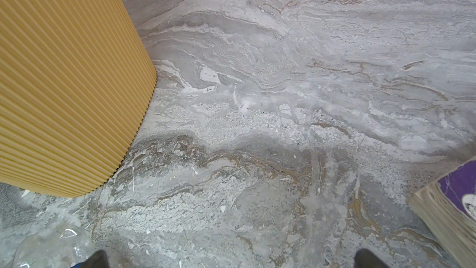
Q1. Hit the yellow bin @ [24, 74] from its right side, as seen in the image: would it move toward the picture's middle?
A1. No

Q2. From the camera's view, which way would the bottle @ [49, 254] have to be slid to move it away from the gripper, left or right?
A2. Left

